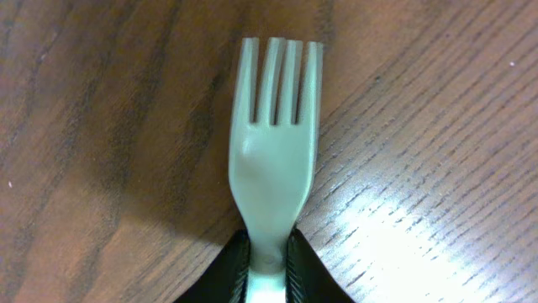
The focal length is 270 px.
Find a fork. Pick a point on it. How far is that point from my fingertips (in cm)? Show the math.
Where the fingertips would meet: at (265, 250), depth ~ 9.5 cm
Fork: at (273, 135), depth ~ 8.3 cm
Forward = object depth - fingertip depth = 8.3 - 9.5 = -1.2 cm
Right of the fingertips ~ 0.2 cm
Down from the fingertips ~ -3.9 cm
Total distance = sqrt(forward**2 + right**2 + down**2) = sqrt((-1.2)**2 + 0.2**2 + (-3.9)**2) = 4.1 cm
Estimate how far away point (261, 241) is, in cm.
9.0
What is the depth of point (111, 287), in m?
0.106
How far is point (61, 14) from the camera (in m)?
0.079
